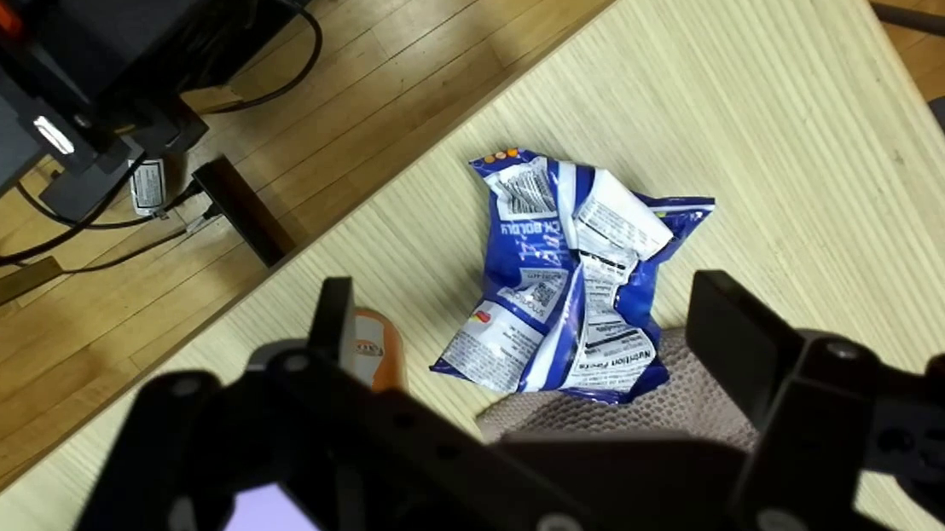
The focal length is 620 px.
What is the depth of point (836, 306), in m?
0.38
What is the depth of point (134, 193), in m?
0.99
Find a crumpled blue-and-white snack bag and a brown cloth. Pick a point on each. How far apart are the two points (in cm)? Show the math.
Crumpled blue-and-white snack bag: at (570, 279), depth ≈ 31.1 cm
Brown cloth: at (692, 396), depth ≈ 36.0 cm
Offset across the image ≈ 11.0 cm
Depth offset = 36.0 - 31.1 = 4.9 cm
Total distance = sqrt(offset across the image^2 + depth offset^2) = sqrt(11.0^2 + 4.9^2) = 12.0 cm
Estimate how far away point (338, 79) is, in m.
1.03
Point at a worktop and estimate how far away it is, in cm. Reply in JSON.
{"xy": [750, 99], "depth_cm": 34.9}
